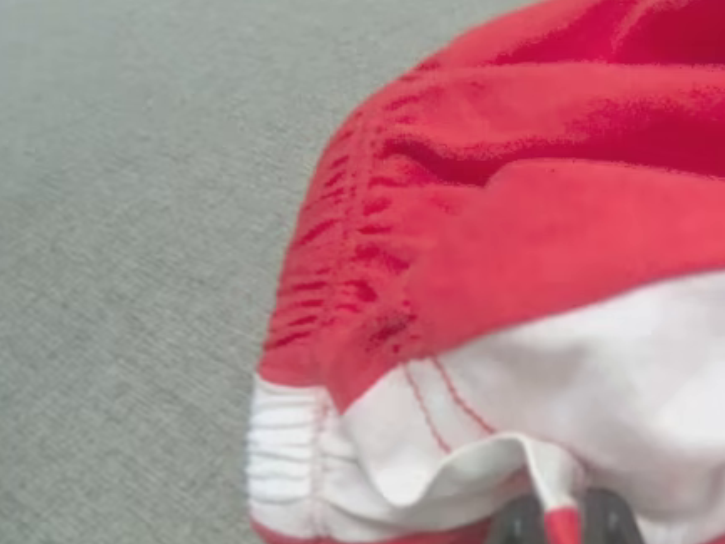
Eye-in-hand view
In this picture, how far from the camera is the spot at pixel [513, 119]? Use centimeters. About 12.6cm from the camera.
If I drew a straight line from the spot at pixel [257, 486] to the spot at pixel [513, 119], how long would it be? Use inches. Looks like 2.6in.
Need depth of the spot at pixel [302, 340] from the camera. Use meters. Roughly 0.122m.
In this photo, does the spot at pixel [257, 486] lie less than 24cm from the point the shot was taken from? yes
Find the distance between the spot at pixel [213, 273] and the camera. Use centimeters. 20.8cm or so.
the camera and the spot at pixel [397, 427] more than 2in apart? yes
